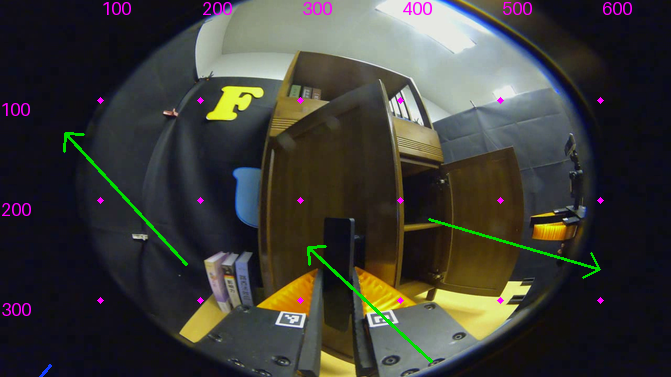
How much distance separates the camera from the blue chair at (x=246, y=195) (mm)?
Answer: 704 millimetres
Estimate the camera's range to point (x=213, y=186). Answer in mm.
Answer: 634 millimetres
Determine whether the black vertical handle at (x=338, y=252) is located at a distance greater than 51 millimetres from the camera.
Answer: Yep
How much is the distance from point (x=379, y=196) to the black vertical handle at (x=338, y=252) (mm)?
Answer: 67 millimetres
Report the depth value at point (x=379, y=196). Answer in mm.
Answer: 146 millimetres
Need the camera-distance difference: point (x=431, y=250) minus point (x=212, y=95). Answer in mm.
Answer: -122 millimetres
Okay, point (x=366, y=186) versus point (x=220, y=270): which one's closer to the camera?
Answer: Point (x=366, y=186)
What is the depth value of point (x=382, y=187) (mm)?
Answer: 145 millimetres
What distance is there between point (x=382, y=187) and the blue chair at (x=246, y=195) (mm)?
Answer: 713 millimetres
